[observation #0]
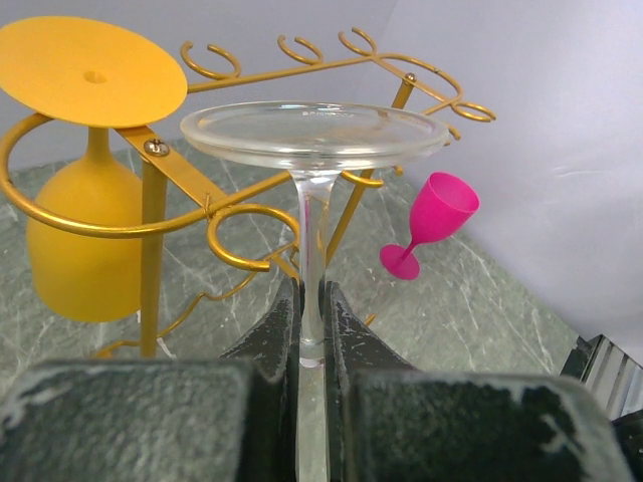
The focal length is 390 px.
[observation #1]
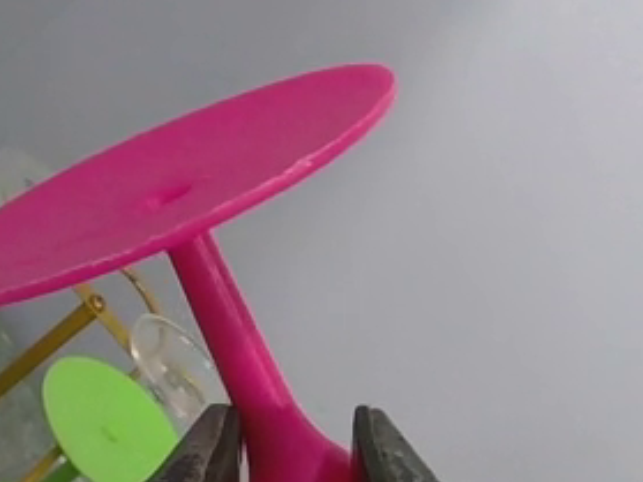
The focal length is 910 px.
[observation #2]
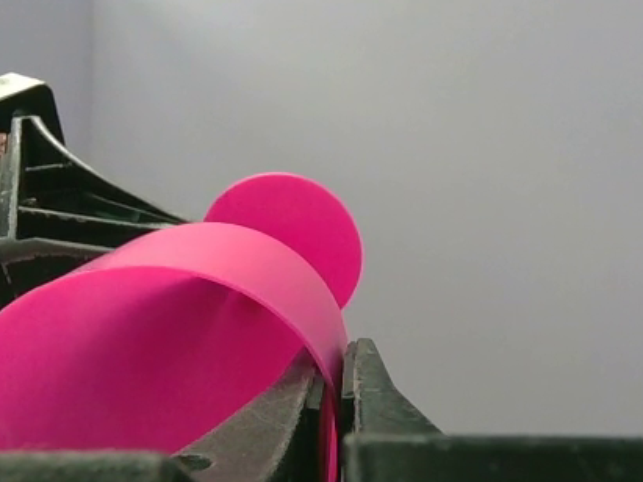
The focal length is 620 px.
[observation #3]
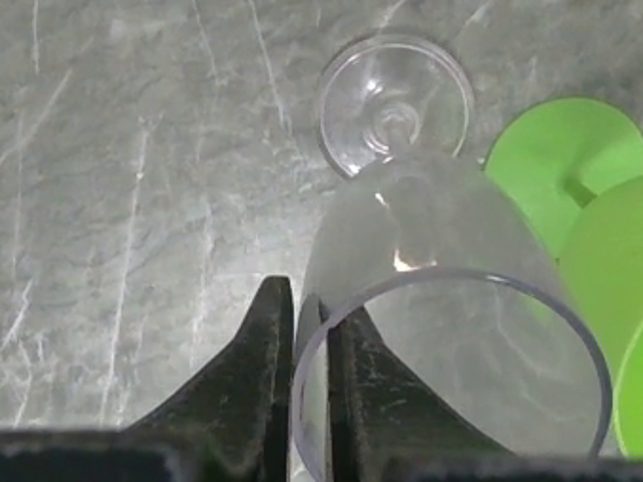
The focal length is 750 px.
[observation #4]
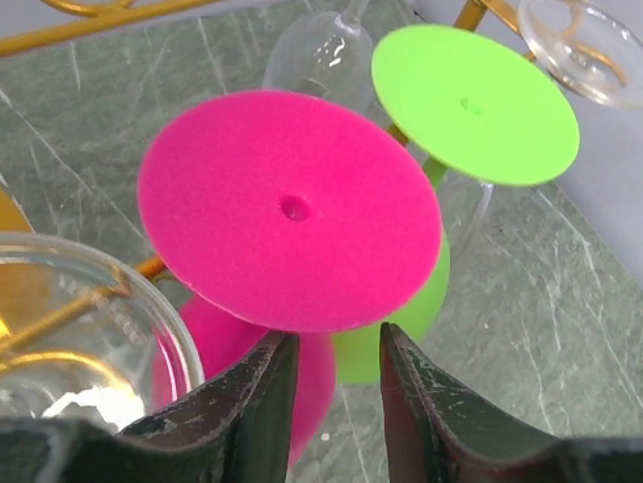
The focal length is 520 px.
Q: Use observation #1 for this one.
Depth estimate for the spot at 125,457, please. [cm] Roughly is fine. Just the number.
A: 37
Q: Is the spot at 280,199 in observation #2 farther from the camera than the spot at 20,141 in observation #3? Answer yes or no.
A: No
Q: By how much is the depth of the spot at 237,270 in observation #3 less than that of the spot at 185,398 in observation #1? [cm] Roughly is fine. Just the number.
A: 10
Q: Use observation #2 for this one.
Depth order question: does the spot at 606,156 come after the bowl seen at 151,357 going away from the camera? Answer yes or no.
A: Yes
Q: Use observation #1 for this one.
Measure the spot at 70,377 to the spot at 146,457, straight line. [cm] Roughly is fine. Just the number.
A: 5
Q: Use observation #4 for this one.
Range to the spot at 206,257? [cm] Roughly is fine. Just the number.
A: 10
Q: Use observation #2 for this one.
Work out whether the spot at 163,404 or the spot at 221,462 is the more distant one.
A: spot at 163,404
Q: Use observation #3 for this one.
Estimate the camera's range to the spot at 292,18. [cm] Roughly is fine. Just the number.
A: 31
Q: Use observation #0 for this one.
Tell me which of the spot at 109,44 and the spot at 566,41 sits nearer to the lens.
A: spot at 109,44
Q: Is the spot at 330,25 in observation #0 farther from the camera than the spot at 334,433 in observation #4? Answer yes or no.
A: Yes
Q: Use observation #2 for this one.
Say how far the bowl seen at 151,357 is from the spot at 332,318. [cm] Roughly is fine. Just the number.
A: 5
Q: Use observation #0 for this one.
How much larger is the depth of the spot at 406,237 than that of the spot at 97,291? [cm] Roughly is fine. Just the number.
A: 48
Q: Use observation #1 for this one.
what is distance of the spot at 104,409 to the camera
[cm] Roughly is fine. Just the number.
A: 38
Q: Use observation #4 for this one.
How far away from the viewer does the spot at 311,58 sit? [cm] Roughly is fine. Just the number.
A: 32
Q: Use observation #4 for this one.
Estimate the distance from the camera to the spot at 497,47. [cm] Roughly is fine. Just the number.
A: 19
